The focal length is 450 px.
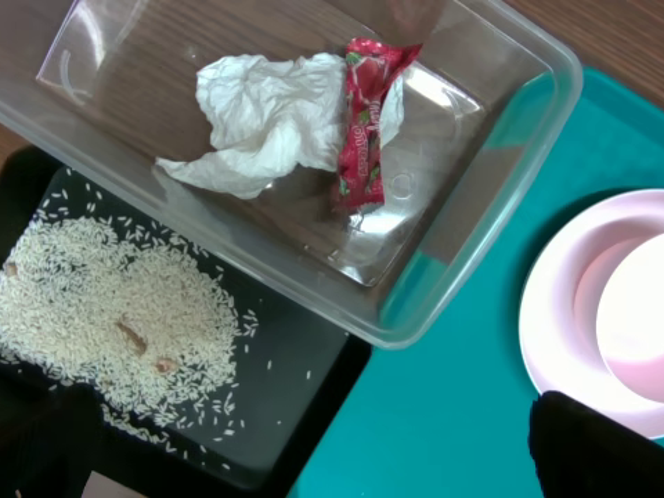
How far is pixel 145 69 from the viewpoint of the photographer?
311mm

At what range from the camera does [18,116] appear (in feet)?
0.77

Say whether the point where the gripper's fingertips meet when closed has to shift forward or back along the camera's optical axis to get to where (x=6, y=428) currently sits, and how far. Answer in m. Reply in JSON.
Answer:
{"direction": "back", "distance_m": 0.026}

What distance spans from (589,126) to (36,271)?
42.0cm

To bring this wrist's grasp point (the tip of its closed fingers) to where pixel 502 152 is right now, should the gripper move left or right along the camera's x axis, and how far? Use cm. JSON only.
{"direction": "right", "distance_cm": 10.8}

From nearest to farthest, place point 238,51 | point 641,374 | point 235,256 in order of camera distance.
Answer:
point 235,256 < point 238,51 < point 641,374

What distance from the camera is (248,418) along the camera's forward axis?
13.64 inches

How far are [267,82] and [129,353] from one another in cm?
22.1

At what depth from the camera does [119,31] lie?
30.6 cm

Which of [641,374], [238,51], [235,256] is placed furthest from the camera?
[641,374]

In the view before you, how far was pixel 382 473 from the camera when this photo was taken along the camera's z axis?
0.36 meters

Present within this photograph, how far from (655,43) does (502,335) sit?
239 mm

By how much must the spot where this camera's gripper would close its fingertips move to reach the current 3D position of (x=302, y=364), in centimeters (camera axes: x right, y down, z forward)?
(-1.9, 5.4, 24.9)

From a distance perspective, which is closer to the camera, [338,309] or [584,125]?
[338,309]

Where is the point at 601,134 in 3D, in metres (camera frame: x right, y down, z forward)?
(0.198, -0.084, 0.334)

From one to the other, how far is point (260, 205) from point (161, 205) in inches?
3.40

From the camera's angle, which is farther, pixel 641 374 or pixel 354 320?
pixel 641 374

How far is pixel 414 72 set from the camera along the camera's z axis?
0.32 metres

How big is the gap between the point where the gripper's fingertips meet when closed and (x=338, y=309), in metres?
0.15

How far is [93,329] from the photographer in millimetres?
329

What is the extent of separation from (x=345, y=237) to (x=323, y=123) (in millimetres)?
88

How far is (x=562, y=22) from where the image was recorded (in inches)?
12.77

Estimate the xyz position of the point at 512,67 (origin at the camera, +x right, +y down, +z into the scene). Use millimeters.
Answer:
(105, -106, 263)

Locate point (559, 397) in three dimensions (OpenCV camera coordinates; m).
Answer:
(0.045, 0.029, 0.089)

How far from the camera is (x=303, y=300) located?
247 millimetres

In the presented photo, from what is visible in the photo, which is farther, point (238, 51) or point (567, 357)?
point (567, 357)

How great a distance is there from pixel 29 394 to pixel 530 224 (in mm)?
401
